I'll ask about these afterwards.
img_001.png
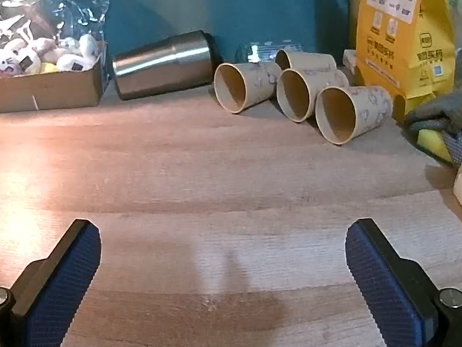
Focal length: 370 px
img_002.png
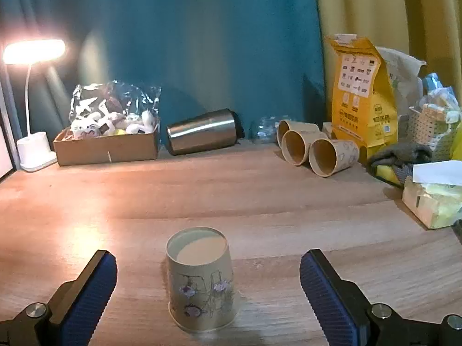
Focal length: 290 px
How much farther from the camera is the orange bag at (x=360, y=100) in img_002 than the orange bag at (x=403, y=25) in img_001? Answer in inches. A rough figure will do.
3 inches

